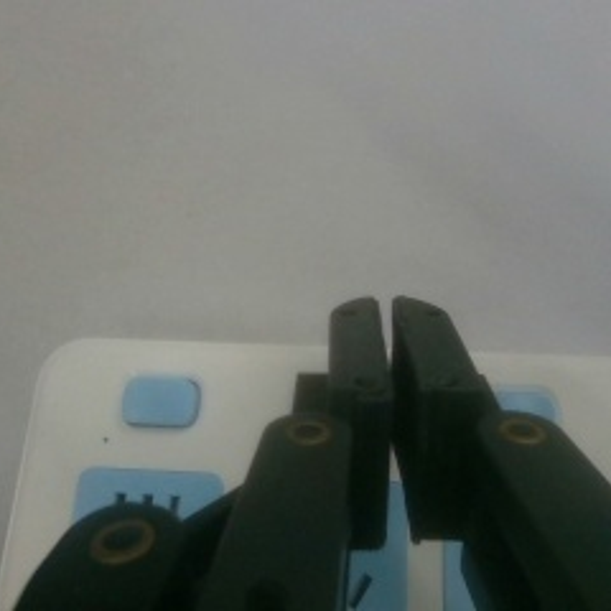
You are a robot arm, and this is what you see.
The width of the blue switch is twelve millimetres.
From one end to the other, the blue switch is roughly eighteen millimetres.
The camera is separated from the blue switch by one hundred thirty-two millimetres.
